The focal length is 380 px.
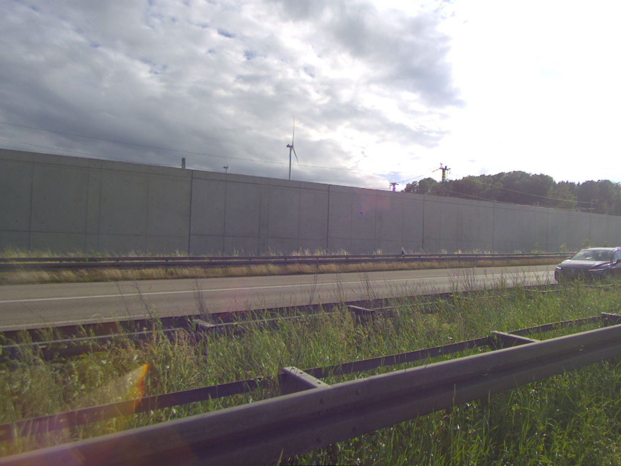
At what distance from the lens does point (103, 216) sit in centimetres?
2152

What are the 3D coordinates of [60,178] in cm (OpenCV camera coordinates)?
(-1309, -272, 2059)

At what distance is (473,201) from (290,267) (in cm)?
2453

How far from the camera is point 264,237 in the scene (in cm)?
2619

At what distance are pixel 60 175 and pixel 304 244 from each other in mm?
15002

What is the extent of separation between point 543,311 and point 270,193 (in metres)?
22.5

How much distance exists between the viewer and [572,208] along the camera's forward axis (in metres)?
46.8

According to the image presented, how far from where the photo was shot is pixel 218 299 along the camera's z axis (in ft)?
31.9

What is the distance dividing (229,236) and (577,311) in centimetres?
2189

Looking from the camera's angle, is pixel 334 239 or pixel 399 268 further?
pixel 334 239

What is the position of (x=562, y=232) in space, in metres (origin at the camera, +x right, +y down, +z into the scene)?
(30.69, -0.04, 45.50)

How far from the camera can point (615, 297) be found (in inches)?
201

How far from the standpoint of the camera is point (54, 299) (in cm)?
997

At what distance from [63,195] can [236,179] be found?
31.1 feet

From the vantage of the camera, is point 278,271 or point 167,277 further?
point 278,271

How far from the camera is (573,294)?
17.6 ft

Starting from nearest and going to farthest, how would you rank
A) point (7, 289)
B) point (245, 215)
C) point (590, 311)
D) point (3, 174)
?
point (590, 311), point (7, 289), point (3, 174), point (245, 215)

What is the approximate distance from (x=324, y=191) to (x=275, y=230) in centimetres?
488

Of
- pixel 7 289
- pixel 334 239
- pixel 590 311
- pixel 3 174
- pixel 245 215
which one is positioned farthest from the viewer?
pixel 334 239

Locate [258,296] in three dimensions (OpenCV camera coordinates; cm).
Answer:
(-146, 170, 1074)

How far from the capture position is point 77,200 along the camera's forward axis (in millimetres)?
20919

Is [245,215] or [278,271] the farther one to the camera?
[245,215]

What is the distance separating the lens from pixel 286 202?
88.9ft
